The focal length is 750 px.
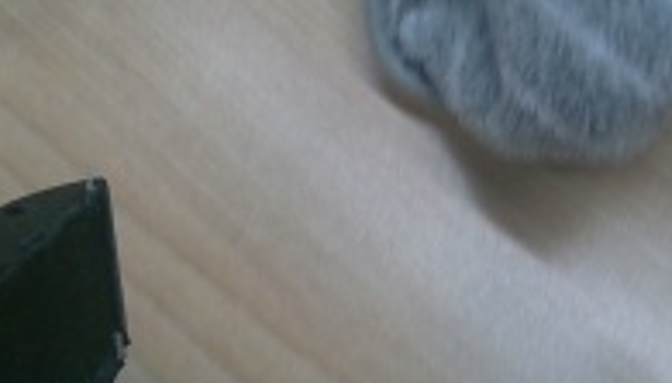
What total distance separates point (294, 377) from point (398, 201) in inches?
1.69

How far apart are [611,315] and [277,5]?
10.8cm

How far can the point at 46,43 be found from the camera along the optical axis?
19.3cm

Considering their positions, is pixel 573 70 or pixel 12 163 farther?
pixel 12 163

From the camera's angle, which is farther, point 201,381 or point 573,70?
point 201,381

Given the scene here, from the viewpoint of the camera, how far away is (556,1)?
0.14 meters

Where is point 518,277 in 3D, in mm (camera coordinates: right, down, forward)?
(39, 18, 156)

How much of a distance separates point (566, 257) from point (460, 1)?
2.43 inches

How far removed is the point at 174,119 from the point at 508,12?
83 millimetres

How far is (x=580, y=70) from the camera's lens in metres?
0.14

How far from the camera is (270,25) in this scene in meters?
0.19

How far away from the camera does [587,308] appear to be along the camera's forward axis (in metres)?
0.15

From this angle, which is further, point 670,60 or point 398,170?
point 398,170

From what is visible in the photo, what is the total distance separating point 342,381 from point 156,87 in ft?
0.27

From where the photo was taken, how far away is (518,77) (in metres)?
0.14

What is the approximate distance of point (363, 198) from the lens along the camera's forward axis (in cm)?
16.7

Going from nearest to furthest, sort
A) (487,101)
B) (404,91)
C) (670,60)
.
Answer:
(670,60) < (487,101) < (404,91)

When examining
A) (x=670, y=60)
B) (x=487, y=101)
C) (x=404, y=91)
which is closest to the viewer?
(x=670, y=60)

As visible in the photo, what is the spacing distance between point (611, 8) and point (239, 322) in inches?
3.85

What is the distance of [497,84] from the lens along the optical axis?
0.15 meters

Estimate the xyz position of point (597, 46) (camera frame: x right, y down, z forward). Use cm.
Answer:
(4.9, -2.7, 13.4)

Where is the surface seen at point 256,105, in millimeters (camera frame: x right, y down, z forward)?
(-18, -20, 179)

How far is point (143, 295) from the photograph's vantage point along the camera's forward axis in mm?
166
